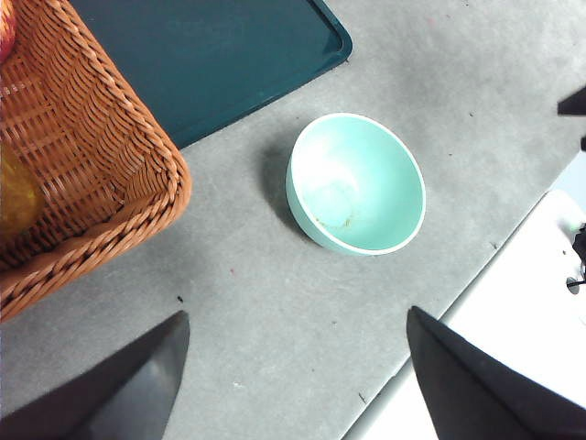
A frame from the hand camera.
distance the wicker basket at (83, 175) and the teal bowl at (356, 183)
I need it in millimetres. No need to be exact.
230
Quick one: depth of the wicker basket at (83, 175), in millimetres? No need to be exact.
292
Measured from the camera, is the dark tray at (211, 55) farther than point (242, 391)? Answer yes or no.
yes
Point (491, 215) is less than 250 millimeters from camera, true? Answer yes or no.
no
